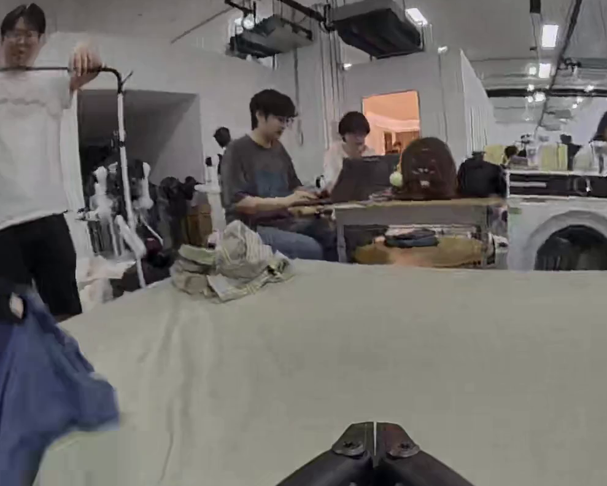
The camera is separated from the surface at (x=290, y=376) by 19 in.
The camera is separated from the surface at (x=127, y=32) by 191 in.
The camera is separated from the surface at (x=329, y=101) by 242 in.
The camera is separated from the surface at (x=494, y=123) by 257 in.
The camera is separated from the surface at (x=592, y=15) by 186 in.
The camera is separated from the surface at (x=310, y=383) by 19 in.
